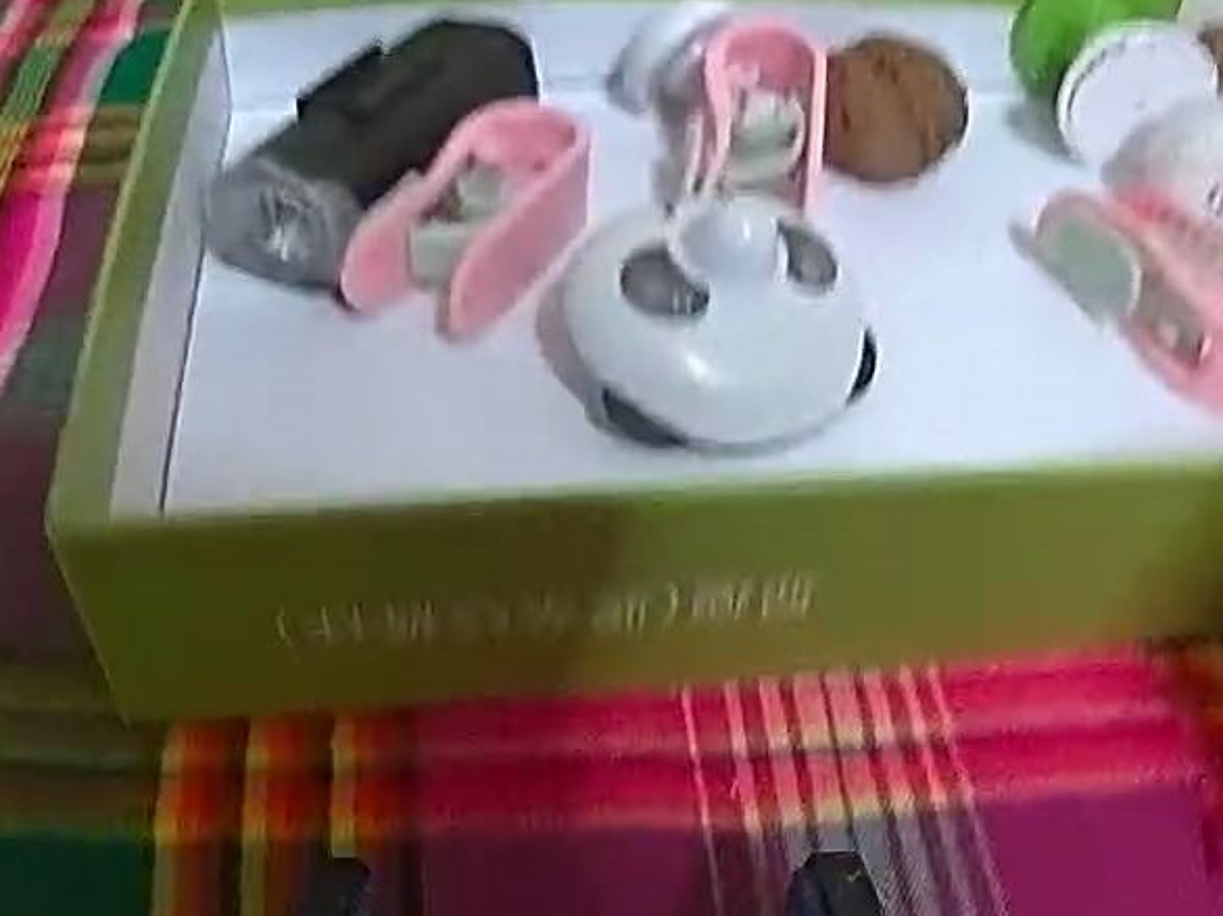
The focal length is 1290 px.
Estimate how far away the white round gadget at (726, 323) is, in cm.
18.6
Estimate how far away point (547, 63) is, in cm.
23.6
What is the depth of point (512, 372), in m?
0.188
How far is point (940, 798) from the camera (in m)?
0.145
